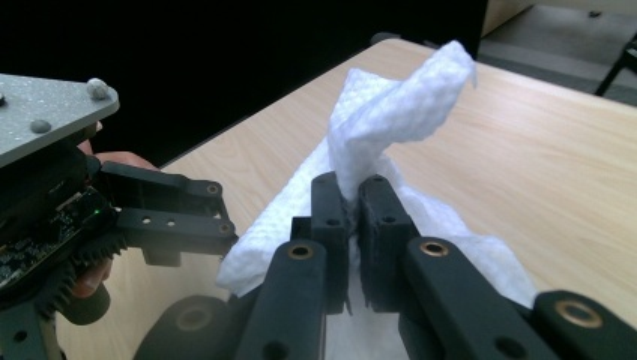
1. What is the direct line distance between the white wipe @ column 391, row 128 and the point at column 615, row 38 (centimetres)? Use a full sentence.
Between the white wipe @ column 391, row 128 and the point at column 615, row 38, the distance is 206.3 cm.
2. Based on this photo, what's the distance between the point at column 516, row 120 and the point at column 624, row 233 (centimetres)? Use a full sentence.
A straight line from the point at column 516, row 120 to the point at column 624, row 233 would be 15.1 cm long.
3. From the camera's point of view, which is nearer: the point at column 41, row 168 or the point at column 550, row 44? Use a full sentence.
Checking the point at column 41, row 168 against the point at column 550, row 44, the one with less depth is the point at column 41, row 168.
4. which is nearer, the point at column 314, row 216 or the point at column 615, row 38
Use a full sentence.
From the camera's viewpoint, the closer of the point at column 314, row 216 and the point at column 615, row 38 is the point at column 314, row 216.
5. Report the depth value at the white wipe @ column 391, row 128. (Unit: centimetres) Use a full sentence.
The scene depth at the white wipe @ column 391, row 128 is 9.0 cm.
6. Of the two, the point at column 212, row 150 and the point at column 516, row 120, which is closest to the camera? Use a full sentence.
Between the point at column 516, row 120 and the point at column 212, row 150, the nearer to the camera turns out to be the point at column 516, row 120.
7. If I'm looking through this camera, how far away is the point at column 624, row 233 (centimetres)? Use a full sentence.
The distance between the camera and the point at column 624, row 233 comes out to 24.6 cm.
